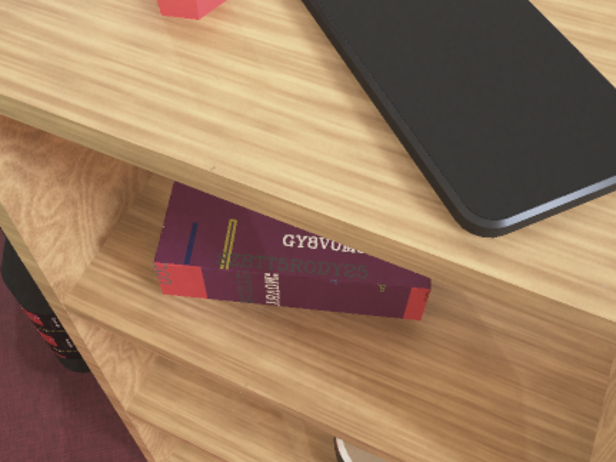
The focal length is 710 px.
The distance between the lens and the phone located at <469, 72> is 9 in.
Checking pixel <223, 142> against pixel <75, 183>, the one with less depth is pixel <223, 142>.
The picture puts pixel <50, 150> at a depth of 13 in.
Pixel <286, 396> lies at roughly 15 in from the camera.
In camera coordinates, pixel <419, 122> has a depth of 9 in.
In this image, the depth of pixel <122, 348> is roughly 20 in.
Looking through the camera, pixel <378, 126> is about 9 in away.
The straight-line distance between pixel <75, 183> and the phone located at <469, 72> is 9 in.
